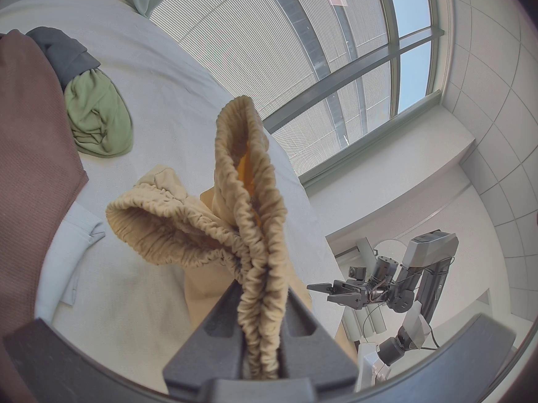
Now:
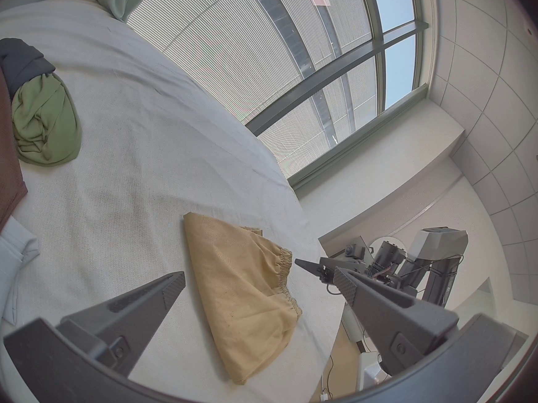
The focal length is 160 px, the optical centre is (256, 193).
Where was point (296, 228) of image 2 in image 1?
[307, 224]
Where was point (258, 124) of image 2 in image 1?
[273, 122]
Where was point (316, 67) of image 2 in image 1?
[331, 67]
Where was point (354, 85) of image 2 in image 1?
[368, 87]
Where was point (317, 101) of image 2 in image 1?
[330, 100]
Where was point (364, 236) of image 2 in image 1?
[370, 238]
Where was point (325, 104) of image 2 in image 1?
[338, 103]
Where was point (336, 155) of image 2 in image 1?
[346, 156]
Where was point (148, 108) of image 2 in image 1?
[183, 108]
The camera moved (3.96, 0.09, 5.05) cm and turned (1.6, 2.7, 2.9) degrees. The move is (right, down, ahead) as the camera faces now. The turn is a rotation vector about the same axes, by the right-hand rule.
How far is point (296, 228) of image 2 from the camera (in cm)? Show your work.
Match in image 1: (307, 224)
Lens distortion: small
With the camera's turn undone = (307, 224) rotated by (-1.6, -2.7, -2.9) degrees = (301, 226)
Disparity in x = 301 - 296 = 5 px, too small to triangulate
Depth ~ 77.0 cm
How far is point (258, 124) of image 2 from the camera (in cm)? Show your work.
Match in image 1: (273, 122)
Lens distortion: small
With the camera's turn undone = (273, 122) rotated by (-1.6, -2.7, -2.9) degrees = (262, 127)
Disparity in x = 262 - 258 = 4 px, too small to triangulate
Depth ~ 140.5 cm
